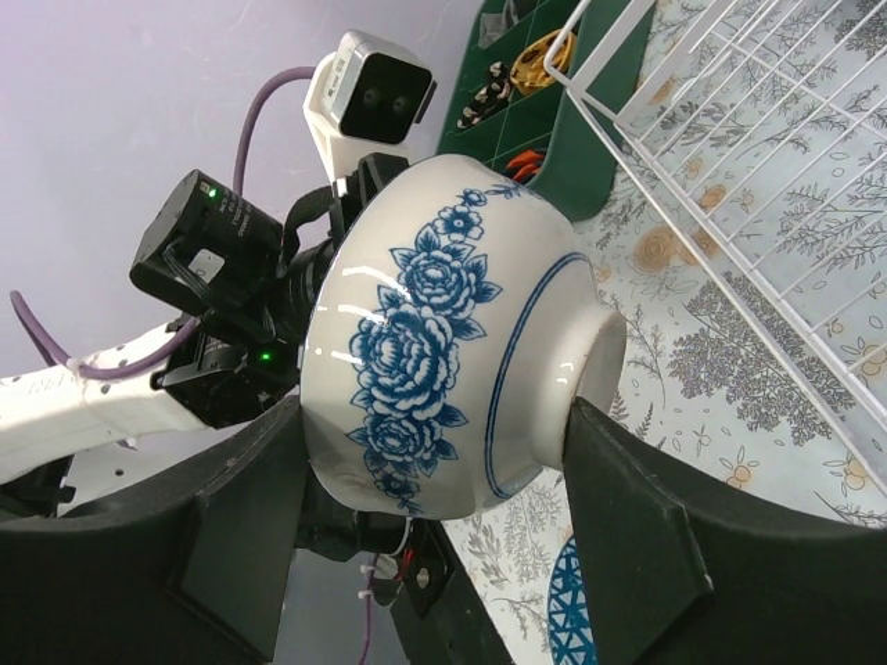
The object referred to as the blue-and-white patterned bowl seen at column 444, row 334 is roughly 0.094m long.
Taking depth into account, the blue-and-white patterned bowl seen at column 444, row 334 and the blue patterned bowl seen at column 568, row 615 are 0.267m apart.
The width across the blue-and-white patterned bowl seen at column 444, row 334 works out to 0.066m.
